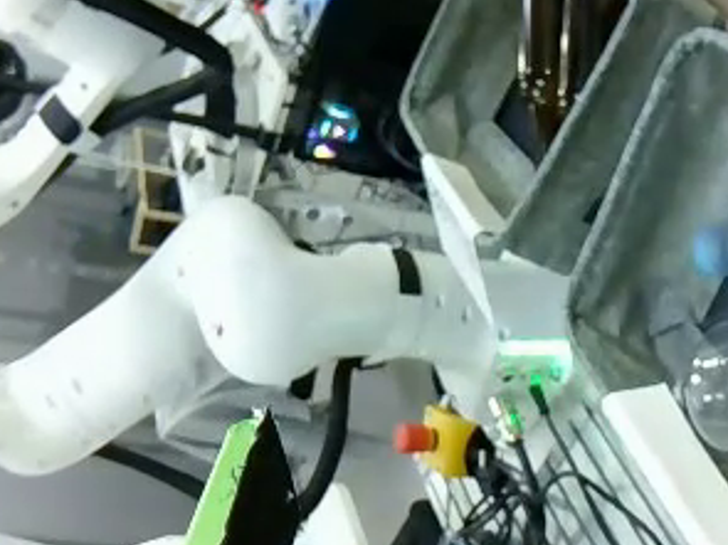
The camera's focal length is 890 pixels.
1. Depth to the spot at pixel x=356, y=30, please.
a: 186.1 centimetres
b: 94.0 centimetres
a
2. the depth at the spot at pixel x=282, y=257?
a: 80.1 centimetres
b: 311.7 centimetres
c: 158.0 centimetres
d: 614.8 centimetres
a
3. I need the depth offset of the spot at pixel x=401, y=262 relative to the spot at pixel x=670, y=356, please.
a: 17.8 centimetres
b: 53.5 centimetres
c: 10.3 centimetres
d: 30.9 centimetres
d
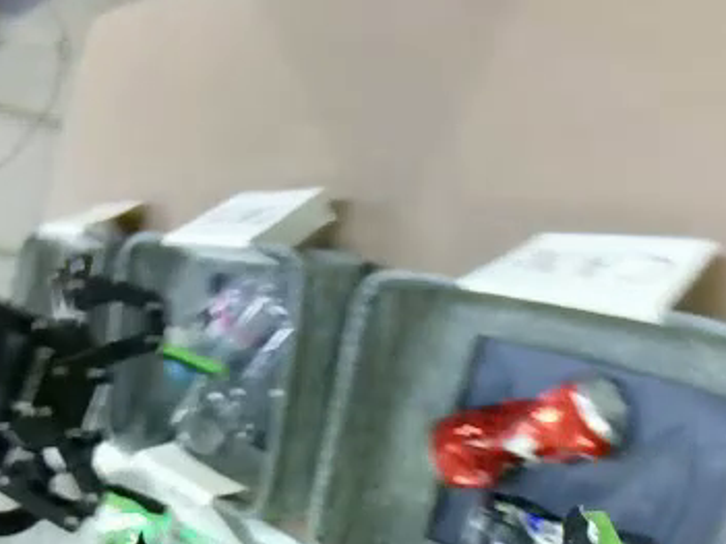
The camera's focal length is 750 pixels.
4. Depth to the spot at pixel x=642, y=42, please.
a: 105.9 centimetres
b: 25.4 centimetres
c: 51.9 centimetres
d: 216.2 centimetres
c
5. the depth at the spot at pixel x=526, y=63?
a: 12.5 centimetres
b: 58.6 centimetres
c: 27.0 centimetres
b
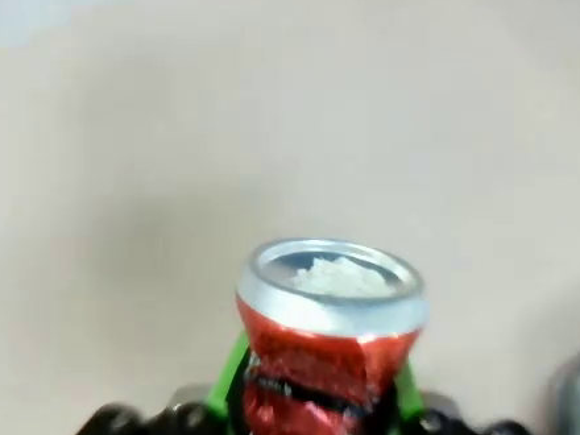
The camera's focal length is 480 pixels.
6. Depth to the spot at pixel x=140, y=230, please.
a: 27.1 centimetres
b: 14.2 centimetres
a
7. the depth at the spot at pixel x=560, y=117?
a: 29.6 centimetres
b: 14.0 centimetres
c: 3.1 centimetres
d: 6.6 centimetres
a
